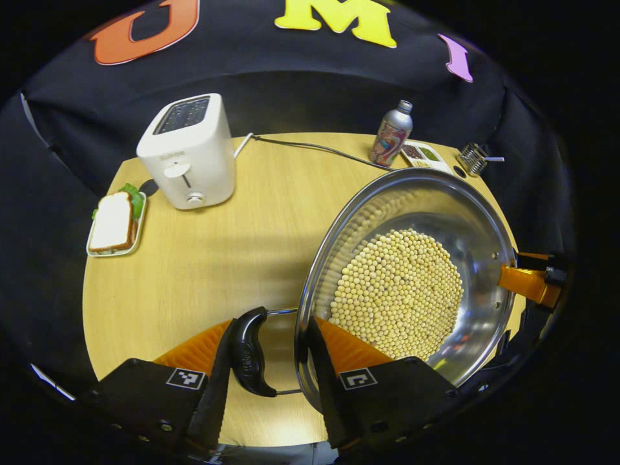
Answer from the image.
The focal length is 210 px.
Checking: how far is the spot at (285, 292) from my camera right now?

20.5 centimetres

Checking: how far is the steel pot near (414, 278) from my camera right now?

20.5 centimetres

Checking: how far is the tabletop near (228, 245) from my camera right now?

22.2 centimetres

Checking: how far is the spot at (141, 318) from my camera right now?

15.7 centimetres

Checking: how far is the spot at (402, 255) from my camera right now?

21.2 centimetres

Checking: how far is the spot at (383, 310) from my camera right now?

18.2 centimetres

